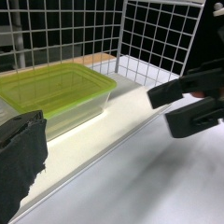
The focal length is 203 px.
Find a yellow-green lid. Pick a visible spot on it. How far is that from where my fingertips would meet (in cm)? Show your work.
Where the fingertips would meet: pixel (143, 125), depth: about 11.4 cm
Yellow-green lid: pixel (52, 86), depth: about 29.6 cm
Ahead = object depth - fingertip depth = 29.6 - 11.4 = 18.2 cm
Right of the fingertips: about -11.7 cm
Down from the fingertips: about -4.5 cm
Straight-line distance = sqrt(ahead^2 + right^2 + down^2) = sqrt(18.2^2 + (-11.7)^2 + (-4.5)^2) = 22.1 cm
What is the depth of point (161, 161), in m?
0.277
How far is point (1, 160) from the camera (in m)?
0.060
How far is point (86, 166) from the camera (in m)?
0.244
